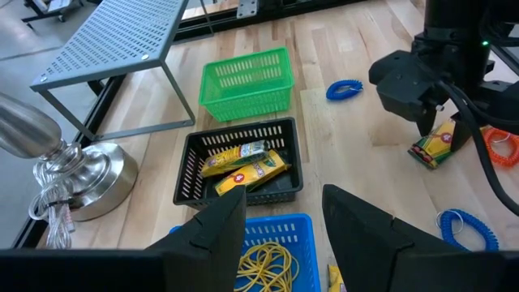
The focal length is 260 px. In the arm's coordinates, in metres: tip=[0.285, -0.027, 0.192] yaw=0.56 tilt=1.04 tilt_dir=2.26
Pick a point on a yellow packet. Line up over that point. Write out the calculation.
Yellow packet: pixel (256, 173)
Where the gripper would land: (310, 280)
Offset right in the image ~ -0.055 m
Offset up in the image ~ 0.131 m
Image right, in the arm's axes = (cos(yaw), sin(yaw)) = (cos(0.56), sin(0.56)) = (0.847, 0.531)
Image up, in the arm's axes = (-sin(yaw), cos(yaw)) = (-0.531, 0.847)
Move = offset right * image right + offset up * image up = -0.055 * (0.847, 0.531) + 0.131 * (-0.531, 0.847) = (-0.116, 0.082) m
Goal = tip + move = (0.285, -0.027) + (-0.116, 0.082) = (0.169, 0.055) m
Length of the move = sqrt((-0.116)**2 + 0.082**2) = 0.142 m
Lined up already (within 0.02 m)? 0.142 >= 0.02, so no
